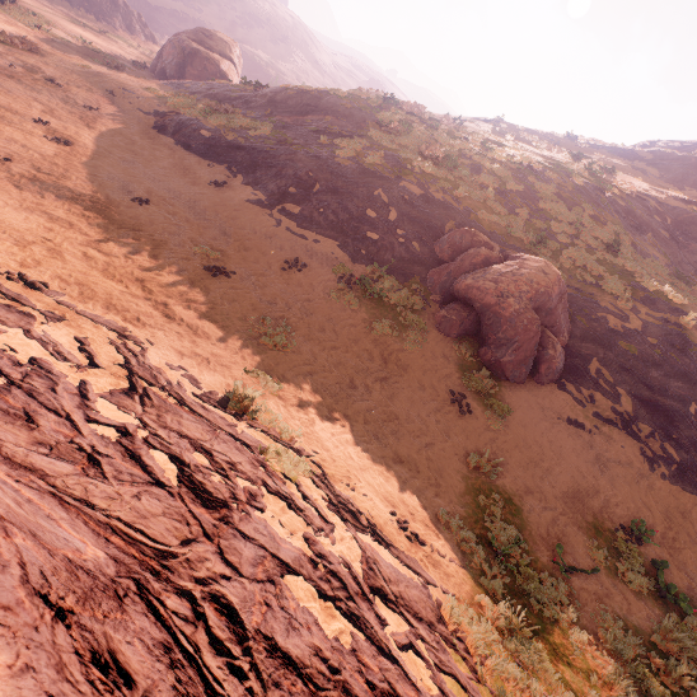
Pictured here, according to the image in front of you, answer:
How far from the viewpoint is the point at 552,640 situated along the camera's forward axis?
5.43 m

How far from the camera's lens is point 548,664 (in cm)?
468

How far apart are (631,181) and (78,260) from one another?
29234 mm

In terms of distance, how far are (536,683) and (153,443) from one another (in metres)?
4.54

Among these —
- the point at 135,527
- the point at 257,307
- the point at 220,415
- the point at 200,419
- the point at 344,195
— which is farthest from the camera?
the point at 344,195

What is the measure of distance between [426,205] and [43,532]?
15.5m

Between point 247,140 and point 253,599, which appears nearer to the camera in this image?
point 253,599

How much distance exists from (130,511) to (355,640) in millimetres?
1754

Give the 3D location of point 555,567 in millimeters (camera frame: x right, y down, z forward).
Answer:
(3535, 3719, 6896)

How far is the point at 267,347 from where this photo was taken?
8.45 meters

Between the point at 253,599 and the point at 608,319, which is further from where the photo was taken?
the point at 608,319

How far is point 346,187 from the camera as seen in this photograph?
594 inches

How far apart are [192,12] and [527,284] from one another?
85.2 m

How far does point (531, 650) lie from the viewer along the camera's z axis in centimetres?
485

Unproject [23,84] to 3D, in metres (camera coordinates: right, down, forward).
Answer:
(-11.84, -9.69, 15.18)

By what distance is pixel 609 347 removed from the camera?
491 inches

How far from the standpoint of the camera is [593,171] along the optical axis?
861 inches

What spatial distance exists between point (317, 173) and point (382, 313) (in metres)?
7.27

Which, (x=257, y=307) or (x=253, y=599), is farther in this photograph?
(x=257, y=307)

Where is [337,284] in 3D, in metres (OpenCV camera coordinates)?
(-0.28, -1.88, 11.72)

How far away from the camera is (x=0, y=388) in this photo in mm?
3030

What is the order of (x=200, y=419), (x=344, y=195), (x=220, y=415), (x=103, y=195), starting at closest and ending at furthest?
(x=200, y=419), (x=220, y=415), (x=103, y=195), (x=344, y=195)

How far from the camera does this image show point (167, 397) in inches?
191
